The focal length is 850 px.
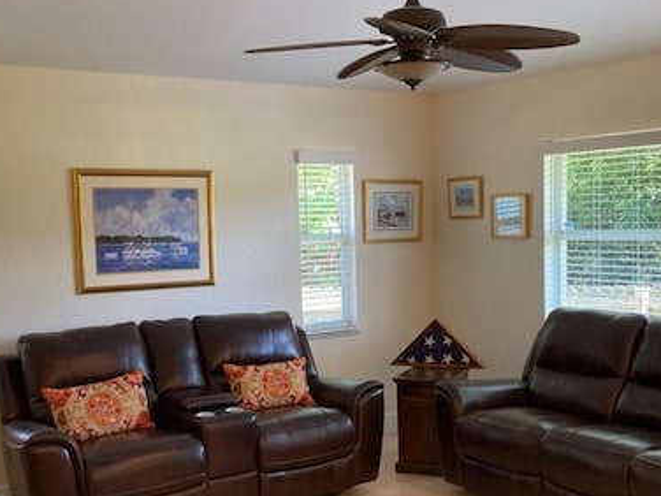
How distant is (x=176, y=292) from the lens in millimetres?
5224

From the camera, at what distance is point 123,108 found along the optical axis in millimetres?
5037

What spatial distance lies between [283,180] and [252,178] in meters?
0.24

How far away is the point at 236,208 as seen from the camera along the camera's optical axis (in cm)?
543

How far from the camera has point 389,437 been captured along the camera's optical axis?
588 centimetres

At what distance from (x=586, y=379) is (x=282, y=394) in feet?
5.44

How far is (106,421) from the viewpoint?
4219 millimetres

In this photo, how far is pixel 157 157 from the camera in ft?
16.9

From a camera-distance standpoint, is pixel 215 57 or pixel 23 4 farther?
pixel 215 57

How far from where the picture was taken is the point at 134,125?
5069mm

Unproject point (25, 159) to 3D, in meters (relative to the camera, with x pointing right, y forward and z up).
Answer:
(-1.67, 4.73, 0.48)

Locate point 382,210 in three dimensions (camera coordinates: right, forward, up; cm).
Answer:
(37, 606, 26)

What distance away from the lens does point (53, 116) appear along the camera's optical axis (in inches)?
190

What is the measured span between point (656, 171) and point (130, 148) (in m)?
3.04

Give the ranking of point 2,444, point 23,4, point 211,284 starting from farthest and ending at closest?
point 211,284, point 2,444, point 23,4

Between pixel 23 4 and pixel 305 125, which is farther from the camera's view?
pixel 305 125

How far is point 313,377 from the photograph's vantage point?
5003mm

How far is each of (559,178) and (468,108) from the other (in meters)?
0.92

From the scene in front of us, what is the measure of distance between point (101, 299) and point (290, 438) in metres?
1.45

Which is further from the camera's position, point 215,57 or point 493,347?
point 493,347

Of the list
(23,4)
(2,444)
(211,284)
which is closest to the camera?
(23,4)

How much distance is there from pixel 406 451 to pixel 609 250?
172 centimetres

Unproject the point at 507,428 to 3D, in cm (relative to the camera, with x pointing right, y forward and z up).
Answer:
(89, 421, -90)
